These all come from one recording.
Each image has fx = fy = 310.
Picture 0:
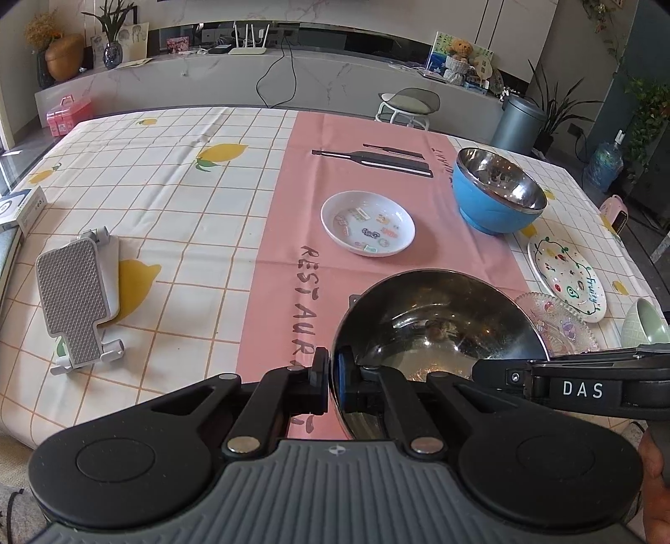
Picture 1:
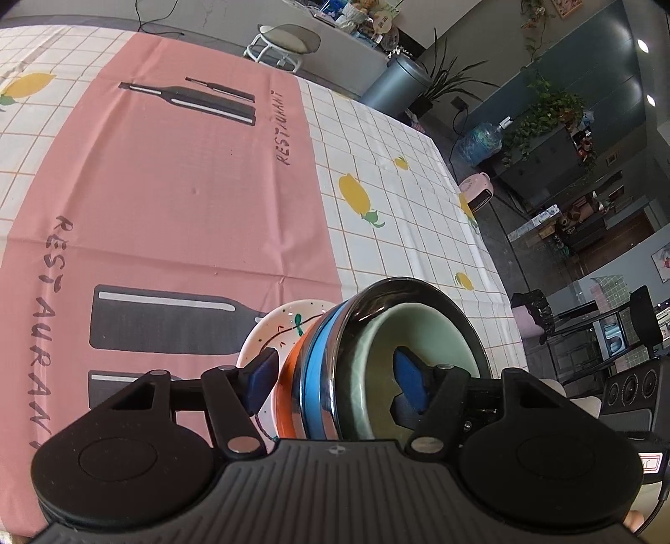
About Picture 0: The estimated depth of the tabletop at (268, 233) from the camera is 30 centimetres.
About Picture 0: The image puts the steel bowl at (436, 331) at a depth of 19 centimetres.
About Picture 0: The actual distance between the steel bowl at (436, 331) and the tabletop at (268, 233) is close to 19 centimetres.
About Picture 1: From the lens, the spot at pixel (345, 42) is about 130 centimetres away.
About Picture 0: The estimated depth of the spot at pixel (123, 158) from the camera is 36 centimetres.
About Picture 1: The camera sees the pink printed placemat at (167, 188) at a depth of 23 centimetres.
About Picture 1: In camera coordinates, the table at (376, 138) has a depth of 51 centimetres.
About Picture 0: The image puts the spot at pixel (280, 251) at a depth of 28 centimetres.
